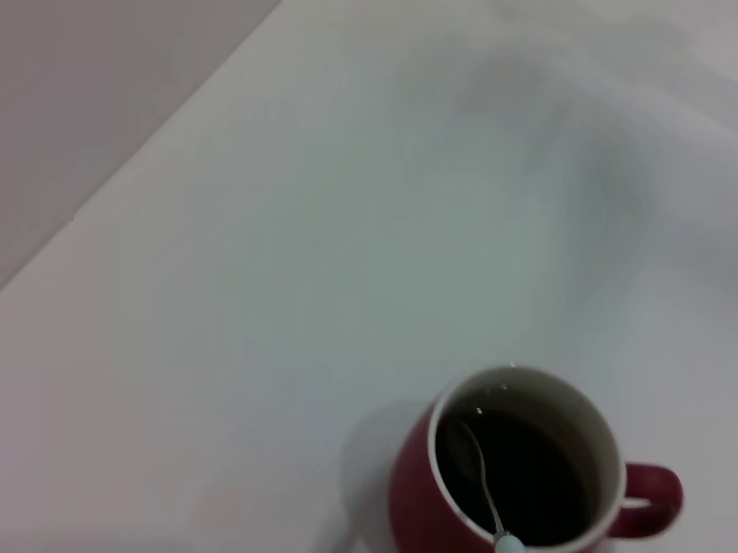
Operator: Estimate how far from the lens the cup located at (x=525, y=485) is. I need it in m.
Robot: Maybe 0.331 meters.
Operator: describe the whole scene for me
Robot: A dark red mug with a pale inside sits on a plain whitish surface, with dark liquid and a spoon in it. The rest of the surface looks empty apart from soft shadows and reflections. A plain greyish area borders it at the top left.
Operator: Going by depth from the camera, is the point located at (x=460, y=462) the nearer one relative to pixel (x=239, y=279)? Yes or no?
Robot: yes
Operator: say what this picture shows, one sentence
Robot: A red mug of dark liquid with a spoon in it, on a pale, mostly bare surface.
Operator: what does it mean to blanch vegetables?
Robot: Boil briefly, then cool in ice water.
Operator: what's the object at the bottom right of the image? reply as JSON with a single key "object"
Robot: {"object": "mug"}
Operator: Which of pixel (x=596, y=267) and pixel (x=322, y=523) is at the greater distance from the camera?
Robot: Pixel (x=596, y=267).
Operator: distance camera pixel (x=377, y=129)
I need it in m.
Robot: Somewhere near 0.502 meters.
